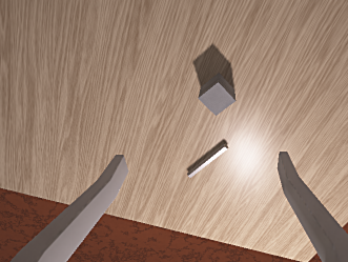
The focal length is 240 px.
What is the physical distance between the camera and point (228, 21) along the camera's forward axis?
213 millimetres

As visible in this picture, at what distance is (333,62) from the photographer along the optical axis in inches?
8.28

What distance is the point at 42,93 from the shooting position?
304 millimetres

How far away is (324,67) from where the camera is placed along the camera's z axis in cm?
21.6

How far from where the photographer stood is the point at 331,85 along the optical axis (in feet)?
0.74

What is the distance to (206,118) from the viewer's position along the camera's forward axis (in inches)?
11.05

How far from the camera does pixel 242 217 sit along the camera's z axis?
1.212 ft
